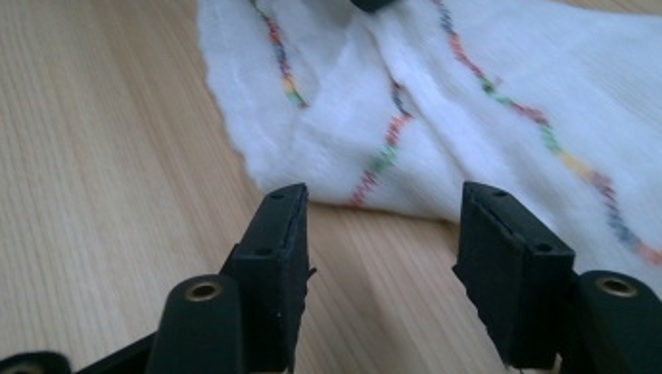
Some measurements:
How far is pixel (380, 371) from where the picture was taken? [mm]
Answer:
121 mm.
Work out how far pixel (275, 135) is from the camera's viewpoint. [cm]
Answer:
15.2 cm.
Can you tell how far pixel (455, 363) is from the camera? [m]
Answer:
0.123 m.
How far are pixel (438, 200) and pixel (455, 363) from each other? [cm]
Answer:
5.0 cm.
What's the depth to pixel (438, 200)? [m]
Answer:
0.119 m.
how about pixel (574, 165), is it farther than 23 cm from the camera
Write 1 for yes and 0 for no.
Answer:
0
